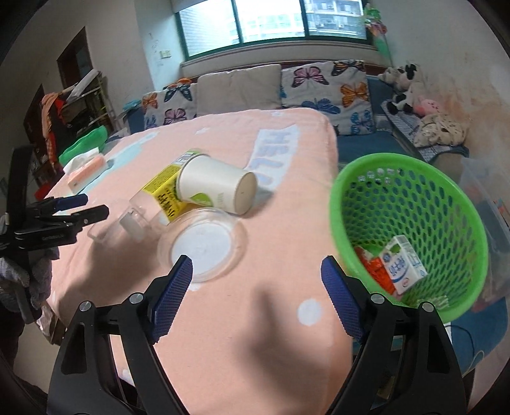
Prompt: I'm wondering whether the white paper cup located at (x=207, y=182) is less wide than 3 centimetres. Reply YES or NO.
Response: NO

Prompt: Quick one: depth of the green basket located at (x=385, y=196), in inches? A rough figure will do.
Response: 12 inches

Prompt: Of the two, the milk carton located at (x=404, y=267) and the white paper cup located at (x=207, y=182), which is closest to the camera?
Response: The white paper cup

